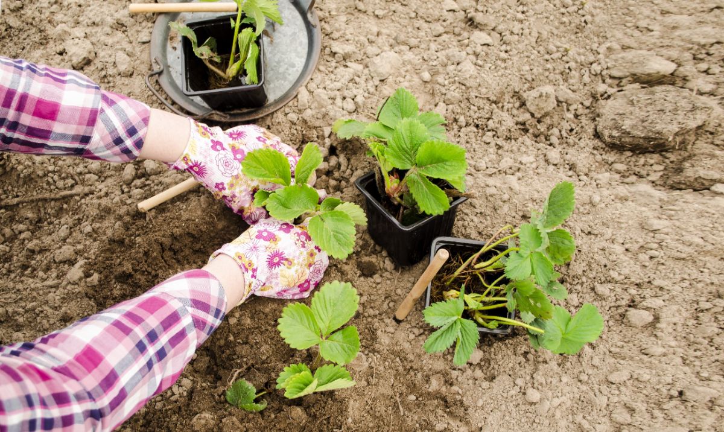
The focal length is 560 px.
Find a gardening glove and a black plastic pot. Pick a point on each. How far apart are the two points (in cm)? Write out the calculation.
Gardening glove: at (225, 163), depth ≈ 63.0 cm
Black plastic pot: at (399, 233), depth ≈ 60.2 cm
Difference across the image ≈ 20.9 cm
Depth difference = 63.0 - 60.2 = 2.8 cm
Straight-line distance = √(difference across the image² + depth difference²) = √(20.9² + 2.8²) = 21.1 cm
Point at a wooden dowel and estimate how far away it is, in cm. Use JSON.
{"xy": [421, 284], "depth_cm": 56.3}
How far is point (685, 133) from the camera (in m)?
0.66
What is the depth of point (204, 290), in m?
0.56
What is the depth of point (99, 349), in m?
0.46
